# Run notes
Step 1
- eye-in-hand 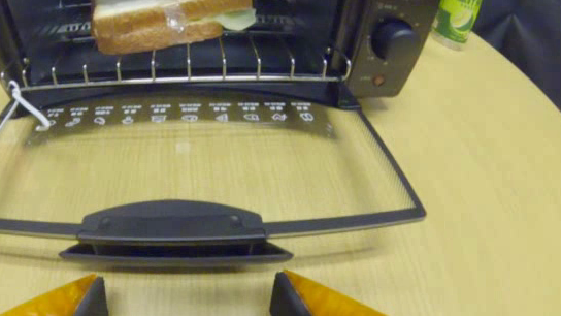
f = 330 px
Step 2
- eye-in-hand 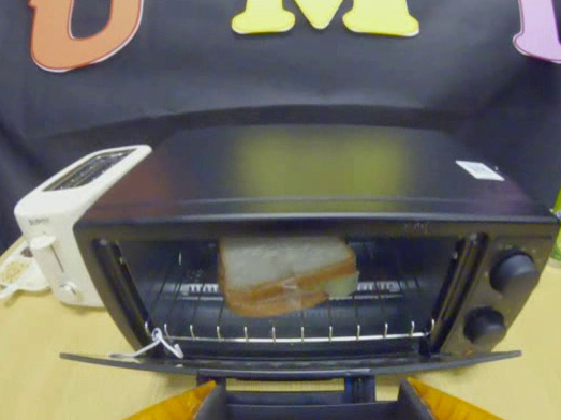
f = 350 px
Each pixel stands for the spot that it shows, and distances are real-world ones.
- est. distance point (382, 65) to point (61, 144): 26.7 inches
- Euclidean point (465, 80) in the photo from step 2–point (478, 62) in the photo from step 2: 2.4 inches
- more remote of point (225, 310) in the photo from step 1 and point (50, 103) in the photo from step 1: point (50, 103) in the photo from step 1
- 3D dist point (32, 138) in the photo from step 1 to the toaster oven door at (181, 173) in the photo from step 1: 5.1 inches
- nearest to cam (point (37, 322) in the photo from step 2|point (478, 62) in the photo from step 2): point (37, 322) in the photo from step 2
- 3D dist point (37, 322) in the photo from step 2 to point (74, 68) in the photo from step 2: 22.5 inches
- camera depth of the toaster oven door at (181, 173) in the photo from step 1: 8.2 inches
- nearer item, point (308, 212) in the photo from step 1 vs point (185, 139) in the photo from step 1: point (308, 212) in the photo from step 1
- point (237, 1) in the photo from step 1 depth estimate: 8.0 inches
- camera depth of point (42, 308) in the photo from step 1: 3.5 inches
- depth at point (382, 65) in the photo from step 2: 22.8 inches
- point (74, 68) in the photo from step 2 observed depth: 22.3 inches
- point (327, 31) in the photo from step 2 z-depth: 22.0 inches
